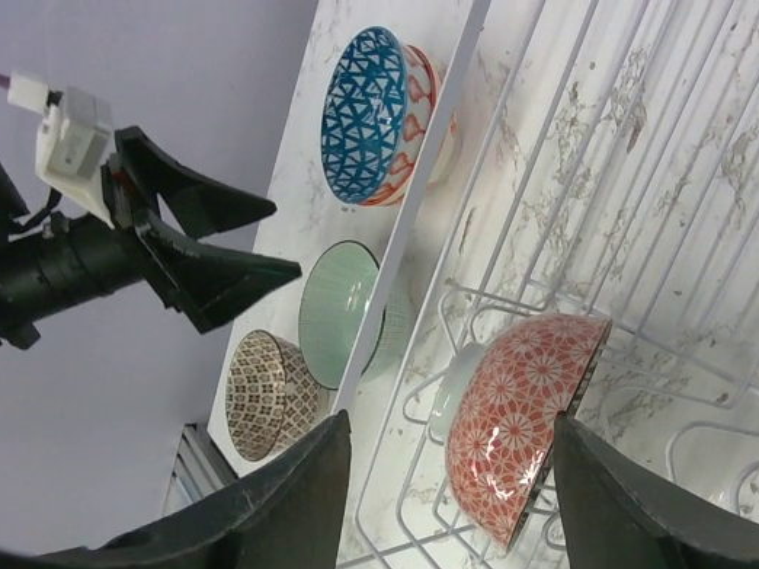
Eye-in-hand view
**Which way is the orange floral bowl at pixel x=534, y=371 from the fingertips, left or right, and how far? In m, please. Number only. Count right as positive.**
0.03

